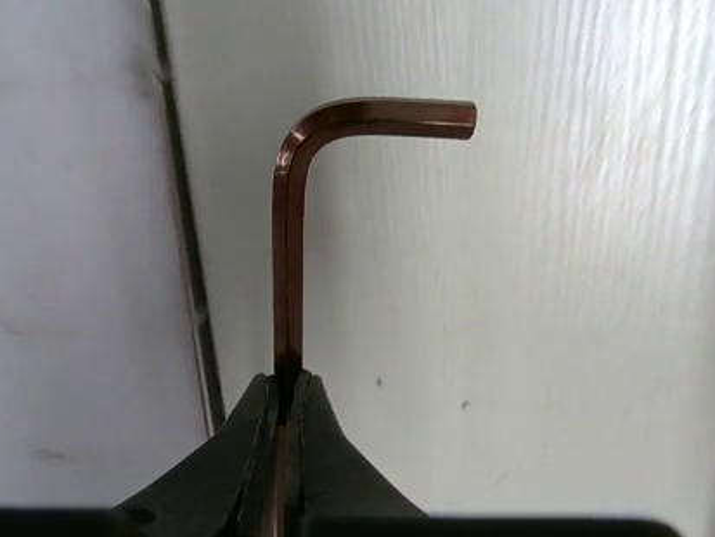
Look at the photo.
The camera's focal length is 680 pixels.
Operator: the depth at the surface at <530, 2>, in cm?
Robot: approximately 22.3 centimetres
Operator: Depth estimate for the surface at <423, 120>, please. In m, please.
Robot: approximately 0.118 metres
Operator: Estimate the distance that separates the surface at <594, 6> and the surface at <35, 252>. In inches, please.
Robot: approximately 9.0 inches
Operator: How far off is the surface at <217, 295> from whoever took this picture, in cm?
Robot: approximately 27.1 centimetres
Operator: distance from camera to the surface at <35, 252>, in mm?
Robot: approximately 275 millimetres
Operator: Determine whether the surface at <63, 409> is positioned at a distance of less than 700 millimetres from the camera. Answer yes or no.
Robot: yes
